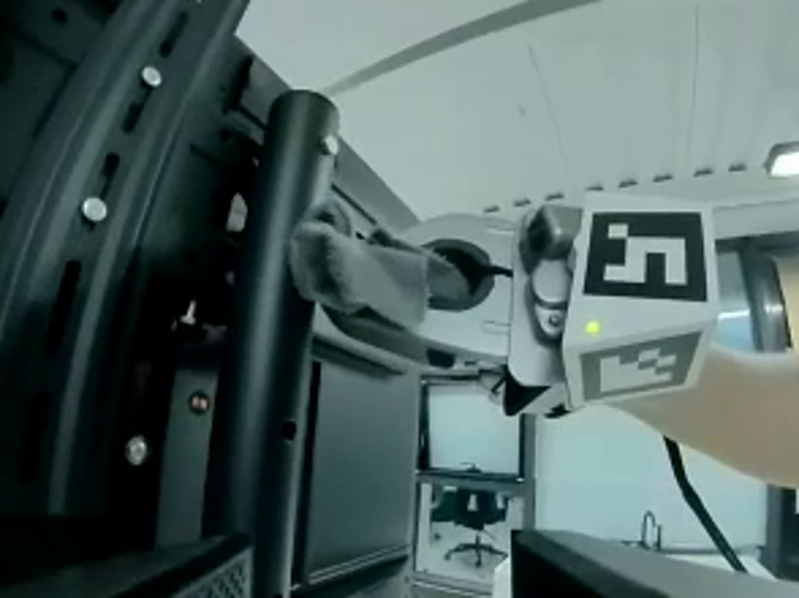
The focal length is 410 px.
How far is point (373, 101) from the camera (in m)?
1.861
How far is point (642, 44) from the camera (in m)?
1.455
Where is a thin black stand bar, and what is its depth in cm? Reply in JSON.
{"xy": [251, 485], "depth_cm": 19.2}
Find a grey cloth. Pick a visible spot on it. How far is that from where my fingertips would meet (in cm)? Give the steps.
Where the fingertips would meet: pixel (409, 528), depth ≈ 11.0 cm
Grey cloth: pixel (389, 278), depth ≈ 18.8 cm
Forward = object depth - fingertip depth = 18.8 - 11.0 = 7.8 cm
Right of the fingertips ≈ -0.4 cm
Down from the fingertips ≈ -8.2 cm
Straight-line distance = √(forward² + right² + down²) = √(7.8² + (-0.4)² + (-8.2)²) = 11.3 cm
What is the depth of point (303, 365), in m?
0.223
